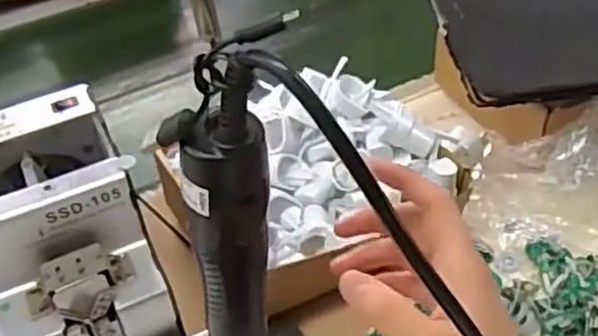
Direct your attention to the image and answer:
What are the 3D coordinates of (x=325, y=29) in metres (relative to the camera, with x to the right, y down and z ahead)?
(0.043, -0.229, 1.179)

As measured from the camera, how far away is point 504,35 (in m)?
0.635

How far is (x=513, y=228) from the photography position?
60.1 cm

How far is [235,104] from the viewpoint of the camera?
281mm

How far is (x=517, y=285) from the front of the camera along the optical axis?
561mm

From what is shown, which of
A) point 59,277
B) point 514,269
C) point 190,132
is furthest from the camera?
point 514,269

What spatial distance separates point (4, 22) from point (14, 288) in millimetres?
591

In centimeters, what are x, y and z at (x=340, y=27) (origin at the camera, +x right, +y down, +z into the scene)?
(6.9, -23.5, 119.5)

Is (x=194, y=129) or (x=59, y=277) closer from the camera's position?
(x=194, y=129)

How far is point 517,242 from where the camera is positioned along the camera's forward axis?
0.597 meters

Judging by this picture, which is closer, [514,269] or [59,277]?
[59,277]

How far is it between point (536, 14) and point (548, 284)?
0.250 meters

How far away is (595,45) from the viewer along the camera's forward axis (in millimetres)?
618

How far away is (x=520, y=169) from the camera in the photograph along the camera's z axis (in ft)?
2.186

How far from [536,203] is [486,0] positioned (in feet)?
0.648

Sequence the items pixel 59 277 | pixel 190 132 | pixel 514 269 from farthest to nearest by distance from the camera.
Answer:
1. pixel 514 269
2. pixel 59 277
3. pixel 190 132

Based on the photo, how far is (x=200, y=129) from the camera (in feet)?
0.982

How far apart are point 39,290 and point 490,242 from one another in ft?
1.183

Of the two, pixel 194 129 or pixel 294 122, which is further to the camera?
pixel 294 122

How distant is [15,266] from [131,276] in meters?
0.080

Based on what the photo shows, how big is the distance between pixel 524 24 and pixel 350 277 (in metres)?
0.393

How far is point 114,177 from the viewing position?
49.4cm

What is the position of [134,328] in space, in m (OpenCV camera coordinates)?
(-0.119, 0.116, 0.510)
